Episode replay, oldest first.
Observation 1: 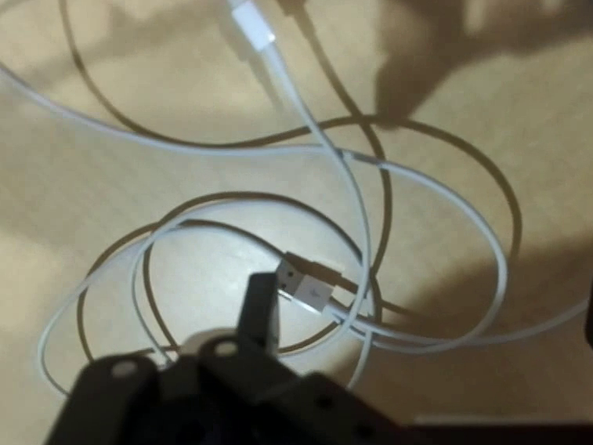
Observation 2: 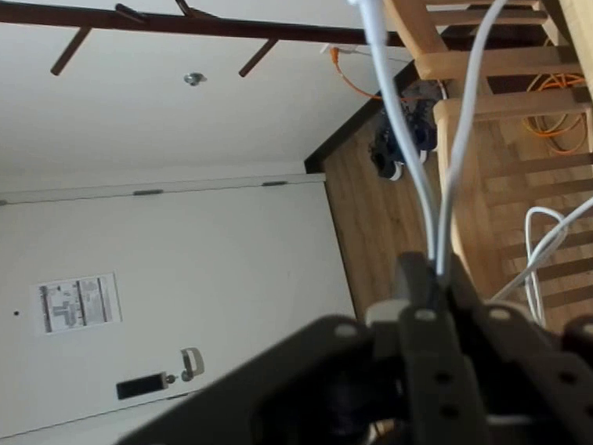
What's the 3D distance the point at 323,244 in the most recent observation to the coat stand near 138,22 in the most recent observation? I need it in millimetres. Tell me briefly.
approx 1616 millimeters
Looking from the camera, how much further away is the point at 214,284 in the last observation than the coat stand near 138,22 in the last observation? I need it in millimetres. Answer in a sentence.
The gap is 1064 millimeters.
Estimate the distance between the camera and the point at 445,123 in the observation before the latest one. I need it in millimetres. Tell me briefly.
Around 205 millimeters.
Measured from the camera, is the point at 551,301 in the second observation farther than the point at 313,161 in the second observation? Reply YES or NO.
NO
